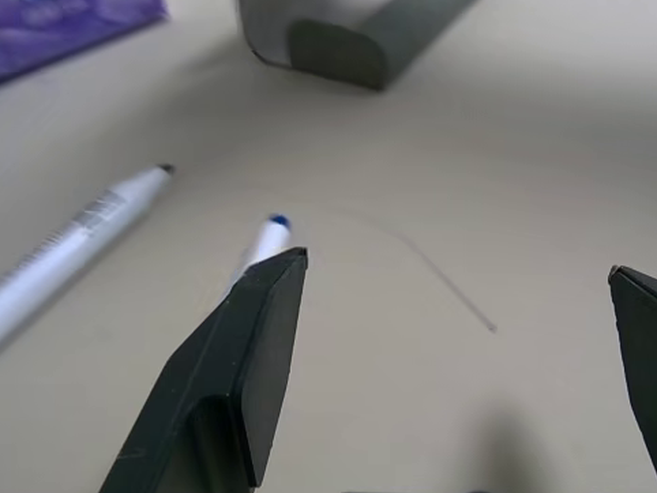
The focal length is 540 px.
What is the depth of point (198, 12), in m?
0.335
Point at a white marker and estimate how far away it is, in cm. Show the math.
Location: (74, 247)
Edge pixels: (48, 238), (78, 271)
Size in the image = √((78 - 48)² + (271 - 238)²) = 45 px
Actual size ≈ 1.6 cm
Distance = focal length × actual size / size in the image = 540 × 1.6 / 45 = 19.2 cm
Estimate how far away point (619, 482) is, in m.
0.139
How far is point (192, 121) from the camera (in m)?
0.252
